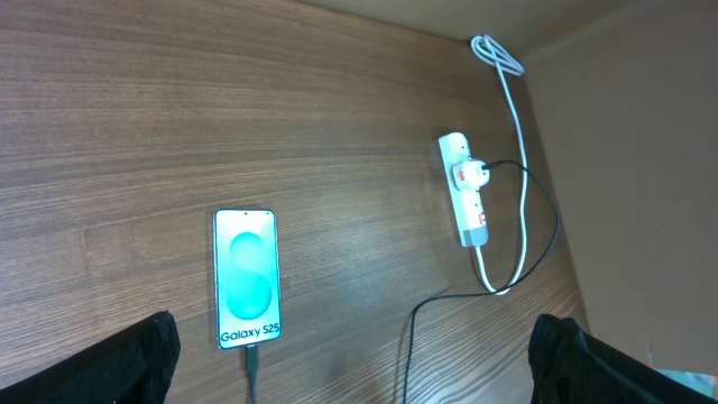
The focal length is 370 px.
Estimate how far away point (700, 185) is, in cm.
69.2
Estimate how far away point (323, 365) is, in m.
0.437
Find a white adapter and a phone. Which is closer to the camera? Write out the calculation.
White adapter: pixel (467, 175), depth ≈ 60.5 cm
Phone: pixel (248, 296), depth ≈ 39.0 cm
Comparison: 39.0 < 60.5
Answer: phone
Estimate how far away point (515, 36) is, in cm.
79.5
